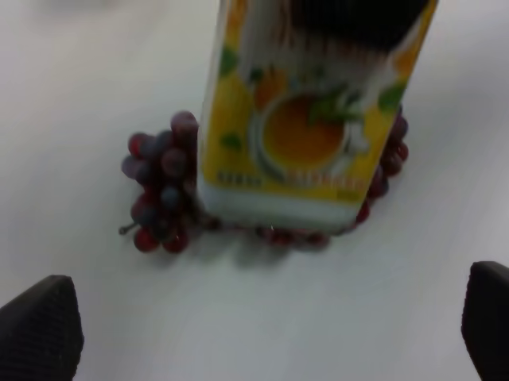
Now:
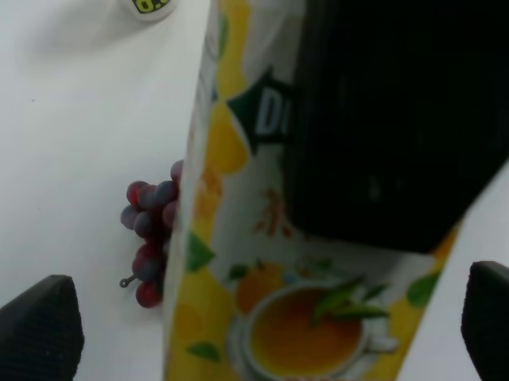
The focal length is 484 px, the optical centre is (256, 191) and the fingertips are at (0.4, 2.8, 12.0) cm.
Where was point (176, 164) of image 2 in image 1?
[176, 115]
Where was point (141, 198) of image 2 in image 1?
[141, 148]
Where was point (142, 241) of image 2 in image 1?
[142, 193]
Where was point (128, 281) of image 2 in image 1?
[126, 229]
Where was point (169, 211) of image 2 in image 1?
[167, 159]
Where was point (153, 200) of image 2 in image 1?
[152, 148]
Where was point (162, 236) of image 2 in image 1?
[160, 185]
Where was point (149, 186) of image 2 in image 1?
[148, 136]
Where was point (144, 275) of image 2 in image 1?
[142, 220]
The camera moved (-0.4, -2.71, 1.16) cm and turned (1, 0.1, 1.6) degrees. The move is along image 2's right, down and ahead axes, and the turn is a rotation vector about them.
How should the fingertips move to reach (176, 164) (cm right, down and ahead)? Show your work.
Same point in image 1: (176, 115)
Lens distortion: small
With the camera's turn undone = (176, 115) rotated by (-1, -0.1, -1.6) degrees = (173, 126)
Parallax in y = 126 - 164 = -38 px
Pixels from centre = 126 - 191 = -65 px
Depth = (focal length · move down - pixels from centre · move ahead) / parallax = (484 · (-2.71) - (-65) · 1.16) / (-38) = (-1311.64 - (-75.4)) / (-38) = -1236.24 / (-38) = 32.5 cm
Right of the camera = (x - centre x) · depth / focal length = (176 - 256) · 32.5 / 484 = -5.4 cm
Down from the camera = (y - centre y) · depth / focal length = (164 - 191) · 32.5 / 484 = -1.8 cm
From the fingertips = (right, down, depth) - fingertips = (-5.4, -1.8, 32.5) - (0.4, 2.8, 12.0) = (-5.8, -4.6, 20.5) cm
If I closed now, would that point be between the fingertips? no
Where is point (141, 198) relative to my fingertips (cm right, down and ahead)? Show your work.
Same point in image 1: (141, 148)
Lens distortion: small
With the camera's turn undone = (141, 148) rotated by (-1, -0.1, -1.6) degrees = (139, 160)
Parallax in y = 160 - 198 = -38 px
Pixels from centre = 160 - 191 = -31 px
Depth = (focal length · move down - pixels from centre · move ahead) / parallax = (484 · (-2.71) - (-31) · 1.16) / (-38) = (-1311.64 - (-35.96)) / (-38) = -1275.68 / (-38) = 33.6 cm
Right of the camera = (x - centre x) · depth / focal length = (141 - 256) · 33.6 / 484 = -8.0 cm
Down from the camera = (y - centre y) · depth / focal length = (198 - 191) · 33.6 / 484 = 0.5 cm
From the fingertips = (right, down, depth) - fingertips = (-8.0, 0.5, 33.6) - (0.4, 2.8, 12.0) = (-8.4, -2.3, 21.6) cm
If I closed now, would that point be between the fingertips? no
